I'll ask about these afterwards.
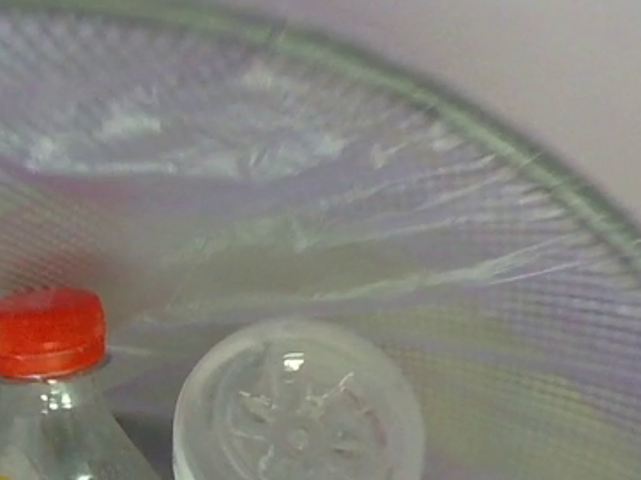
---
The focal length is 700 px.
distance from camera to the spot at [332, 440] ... 7.2 inches.
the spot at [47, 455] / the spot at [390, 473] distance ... 3.5 inches.
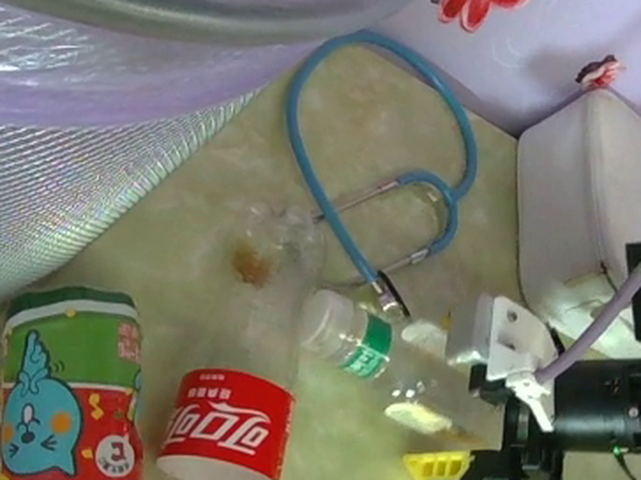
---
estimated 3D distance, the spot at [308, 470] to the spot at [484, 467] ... 4.2 inches.
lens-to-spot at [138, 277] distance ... 15.9 inches.
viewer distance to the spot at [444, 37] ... 24.4 inches.
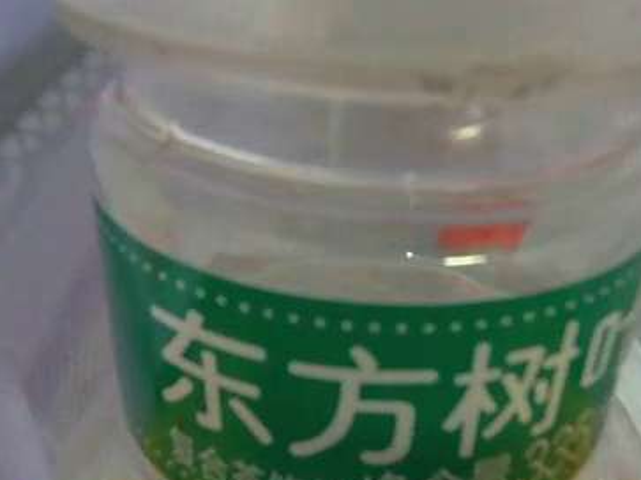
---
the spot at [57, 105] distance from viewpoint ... 17.2 inches.
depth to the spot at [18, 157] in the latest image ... 16.6 inches.
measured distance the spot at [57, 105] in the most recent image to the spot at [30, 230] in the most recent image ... 3.4 inches.
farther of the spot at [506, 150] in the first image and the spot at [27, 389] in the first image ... The spot at [27, 389] in the first image.
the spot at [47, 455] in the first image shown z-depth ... 7.2 inches.
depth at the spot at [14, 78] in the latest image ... 16.2 inches.
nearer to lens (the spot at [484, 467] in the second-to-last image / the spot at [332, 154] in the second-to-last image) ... The spot at [484, 467] in the second-to-last image.
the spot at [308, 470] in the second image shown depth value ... 16.4 inches.
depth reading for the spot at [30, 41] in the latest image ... 16.3 inches.
